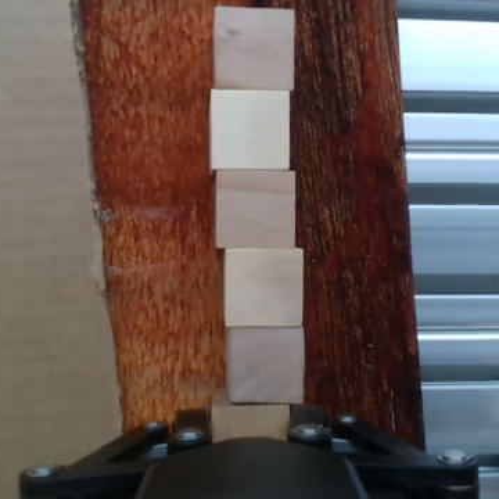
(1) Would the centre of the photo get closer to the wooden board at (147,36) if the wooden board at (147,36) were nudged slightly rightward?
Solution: Yes.
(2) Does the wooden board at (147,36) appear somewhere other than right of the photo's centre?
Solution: Yes.
